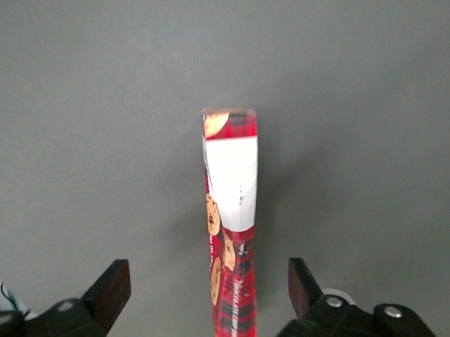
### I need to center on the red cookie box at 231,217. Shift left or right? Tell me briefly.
Right!

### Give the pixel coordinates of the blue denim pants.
I can't tell, because I don't see any blue denim pants.

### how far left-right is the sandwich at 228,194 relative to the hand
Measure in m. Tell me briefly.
I can't answer that: there isn't a sandwich in the photo.

